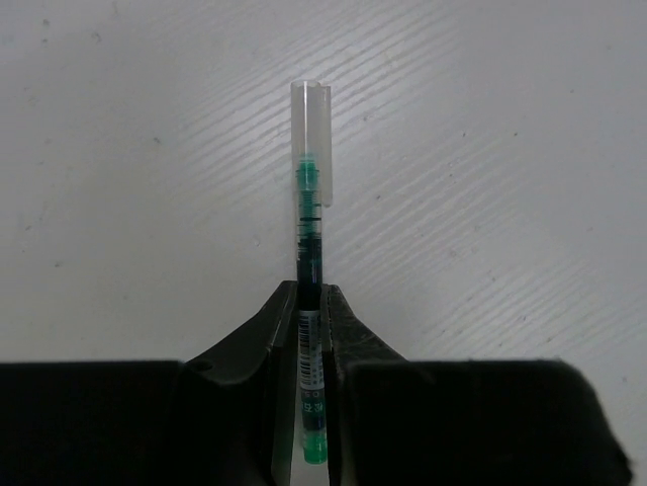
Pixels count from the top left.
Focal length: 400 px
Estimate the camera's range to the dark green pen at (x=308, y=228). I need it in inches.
6

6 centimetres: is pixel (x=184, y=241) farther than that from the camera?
yes

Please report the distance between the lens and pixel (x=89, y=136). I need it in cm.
15

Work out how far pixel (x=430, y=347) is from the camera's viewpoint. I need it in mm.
156

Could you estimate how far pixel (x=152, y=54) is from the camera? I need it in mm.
147

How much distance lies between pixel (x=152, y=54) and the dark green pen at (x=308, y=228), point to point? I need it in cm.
9

